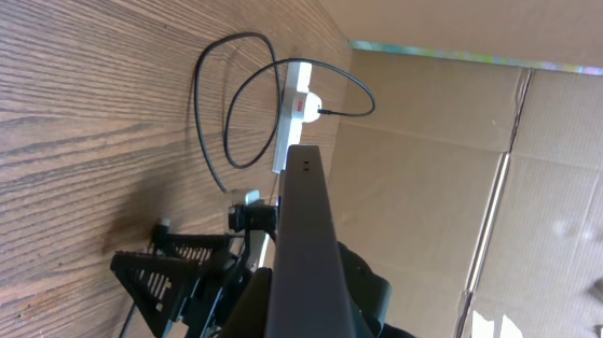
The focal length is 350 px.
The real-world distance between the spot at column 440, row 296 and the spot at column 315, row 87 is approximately 673 millimetres.
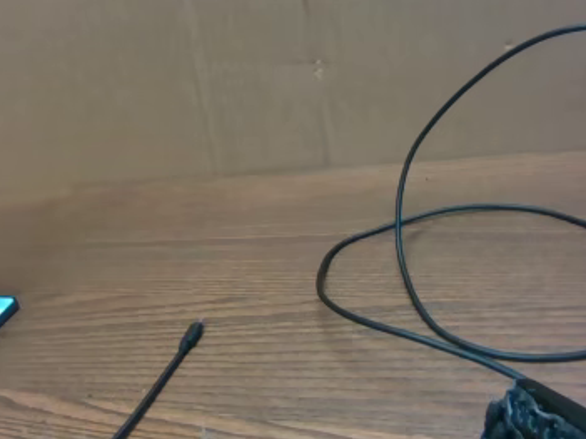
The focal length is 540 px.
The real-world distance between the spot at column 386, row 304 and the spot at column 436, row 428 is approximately 115 millimetres.
